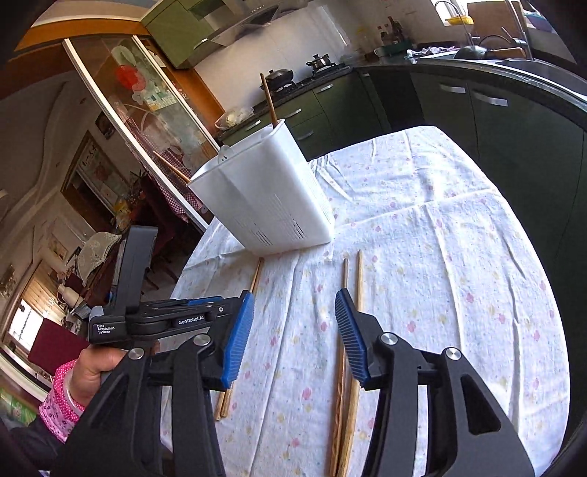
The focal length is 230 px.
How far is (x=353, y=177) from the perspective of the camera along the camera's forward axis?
1.217 feet

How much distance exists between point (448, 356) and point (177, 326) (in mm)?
192

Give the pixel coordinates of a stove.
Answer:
[301,82]

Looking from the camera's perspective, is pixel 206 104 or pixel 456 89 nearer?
pixel 456 89

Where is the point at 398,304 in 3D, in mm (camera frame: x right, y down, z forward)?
(99, 58, 188)

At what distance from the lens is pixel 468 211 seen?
0.203 metres

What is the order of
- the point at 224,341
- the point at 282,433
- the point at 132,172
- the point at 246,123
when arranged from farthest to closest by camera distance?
the point at 132,172 → the point at 246,123 → the point at 282,433 → the point at 224,341

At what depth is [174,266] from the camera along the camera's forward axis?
7.663ft

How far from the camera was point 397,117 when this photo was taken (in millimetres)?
1149

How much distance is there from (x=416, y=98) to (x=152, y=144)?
140.3cm

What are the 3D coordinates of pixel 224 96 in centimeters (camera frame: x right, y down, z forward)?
(-69.8, -151.4, 191.7)

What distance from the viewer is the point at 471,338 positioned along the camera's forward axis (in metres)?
0.126

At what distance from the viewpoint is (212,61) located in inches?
64.32

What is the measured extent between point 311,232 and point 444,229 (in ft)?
0.532

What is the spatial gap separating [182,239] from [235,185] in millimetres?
1824

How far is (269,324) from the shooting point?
0.253m

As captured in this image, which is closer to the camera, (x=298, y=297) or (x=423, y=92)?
(x=298, y=297)

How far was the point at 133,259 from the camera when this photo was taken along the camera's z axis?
16.2 centimetres
